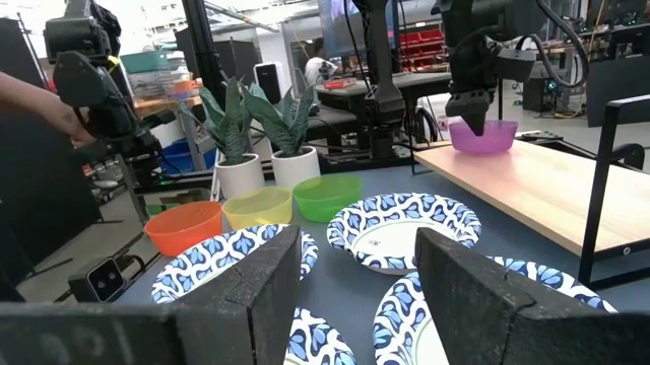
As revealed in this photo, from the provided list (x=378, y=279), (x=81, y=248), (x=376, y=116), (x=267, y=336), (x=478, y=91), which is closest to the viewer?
(x=267, y=336)

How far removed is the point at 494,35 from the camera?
1.360 ft

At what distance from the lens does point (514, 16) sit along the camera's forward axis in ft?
1.289

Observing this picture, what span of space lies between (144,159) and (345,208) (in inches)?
23.27

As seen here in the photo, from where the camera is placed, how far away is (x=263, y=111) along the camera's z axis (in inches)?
24.55

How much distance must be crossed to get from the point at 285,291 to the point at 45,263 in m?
2.969

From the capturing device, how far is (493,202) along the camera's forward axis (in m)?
0.432

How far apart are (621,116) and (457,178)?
0.268 meters

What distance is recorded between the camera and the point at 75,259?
2241mm

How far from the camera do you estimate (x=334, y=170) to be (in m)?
0.754

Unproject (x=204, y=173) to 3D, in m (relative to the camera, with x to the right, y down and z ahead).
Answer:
(-0.309, -0.024, 0.820)

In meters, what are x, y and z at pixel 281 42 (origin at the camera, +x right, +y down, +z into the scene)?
(-0.553, -1.688, 3.901)

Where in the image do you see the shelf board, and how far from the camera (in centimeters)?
[548, 190], 42.7 centimeters

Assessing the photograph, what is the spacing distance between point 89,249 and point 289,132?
2433 mm

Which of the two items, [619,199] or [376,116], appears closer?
[619,199]

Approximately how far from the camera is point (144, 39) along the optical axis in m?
3.393

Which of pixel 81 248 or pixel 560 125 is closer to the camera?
pixel 81 248

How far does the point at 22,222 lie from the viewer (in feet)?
7.278
